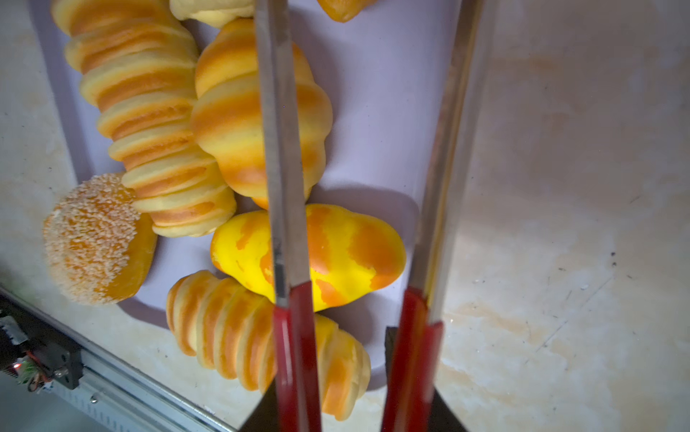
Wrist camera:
<question>If this image were shown on a transparent display and viewed from its front, is the short ridged loaf near (x=219, y=317) to the left or right of the yellow bun near (x=99, y=239)?
[A] left
[B] right</question>
<answer>[B]</answer>
<question>Imagine wiping the image blank with a sideways stroke beginning at the left border. Does the yellow bun near (x=99, y=239) vanish ahead of the centre point?
[A] no
[B] yes</question>
<answer>[B]</answer>
<question>Which of the short ridged loaf near (x=219, y=317) or the yellow bun near (x=99, y=239) leaves more empty space between itself and the top of the image?
[A] the short ridged loaf
[B] the yellow bun</question>
<answer>[A]</answer>
